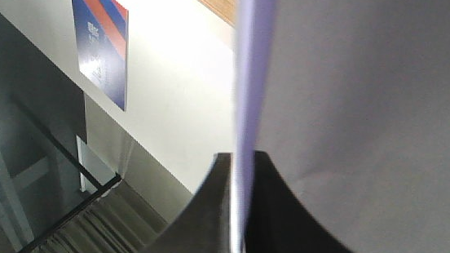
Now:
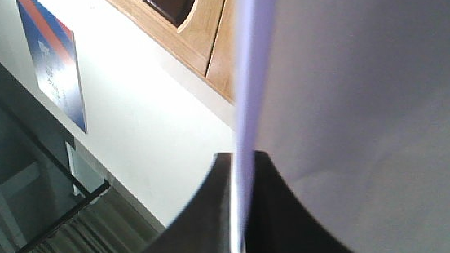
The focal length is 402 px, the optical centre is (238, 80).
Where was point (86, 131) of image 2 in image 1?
[124, 109]
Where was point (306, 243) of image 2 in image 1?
on the gripper
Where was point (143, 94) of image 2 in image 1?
[194, 65]
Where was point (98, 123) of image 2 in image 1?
[140, 99]
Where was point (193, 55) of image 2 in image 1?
hidden
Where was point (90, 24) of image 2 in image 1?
[148, 2]
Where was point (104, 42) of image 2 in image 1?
[160, 18]
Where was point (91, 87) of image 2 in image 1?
[138, 64]
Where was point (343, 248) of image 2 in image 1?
on the gripper
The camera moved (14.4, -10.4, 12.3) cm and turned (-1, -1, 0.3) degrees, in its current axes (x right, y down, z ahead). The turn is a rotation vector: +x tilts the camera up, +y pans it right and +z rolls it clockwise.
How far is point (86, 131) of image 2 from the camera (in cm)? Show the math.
Same point in image 1: (124, 109)
Lens distortion: small
With the camera's turn undone = (124, 109) rotated by (1, 1, -0.3) degrees = (132, 102)
Parallax in x = 132 - 86 = 46 px
Pixels from centre = 132 - 238 = -106 px
Depth = (focal length × move right - pixels from centre × move ahead) / parallax = (402 × 14.4 - (-106) × 12.3) / 46 = (5788.8 - (-1303.8)) / 46 = 7092.6 / 46 = 154.2 cm
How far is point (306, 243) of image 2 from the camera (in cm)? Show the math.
Same point in image 1: it moves with the camera, so can't triangulate
Depth by eye ≈ 7.3 cm
